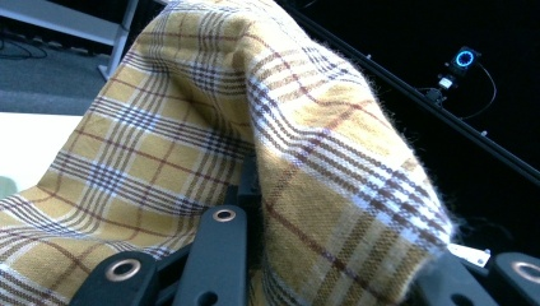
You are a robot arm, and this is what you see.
<question>Tell me if the spot at (108, 66) is beyond 300 cm from the camera. Answer in JSON.</question>
<answer>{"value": false}</answer>
<question>How far away from the viewer does the spot at (96, 65) sit (cm)? Answer in JSON.</question>
<answer>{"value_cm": 208.5}</answer>
<question>Estimate how far from the lens the spot at (473, 153) is. In cm, please. Answer in JSON.</question>
<answer>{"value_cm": 106.5}</answer>
<question>How far is the spot at (473, 153) located from the spot at (436, 75) (cm)? Answer in JSON.</question>
<answer>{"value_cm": 34.3}</answer>
